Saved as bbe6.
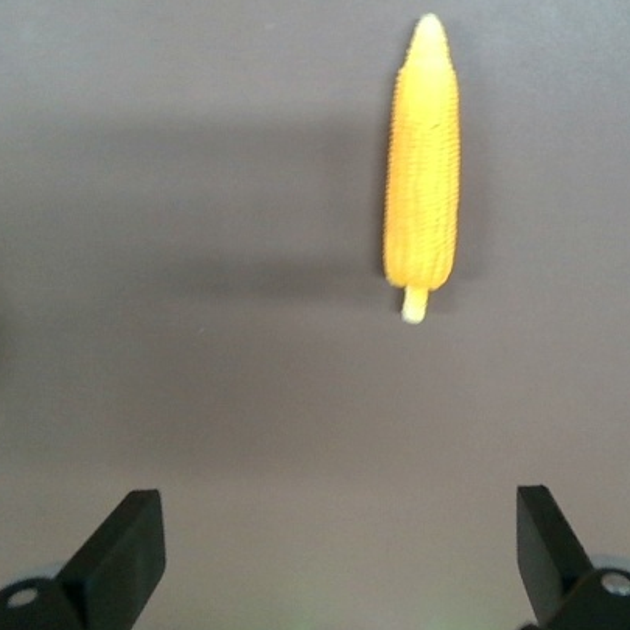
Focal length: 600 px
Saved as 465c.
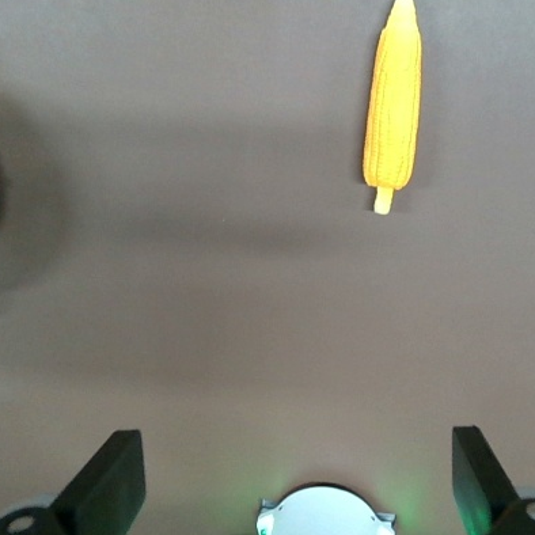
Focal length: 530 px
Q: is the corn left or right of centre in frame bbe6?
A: right
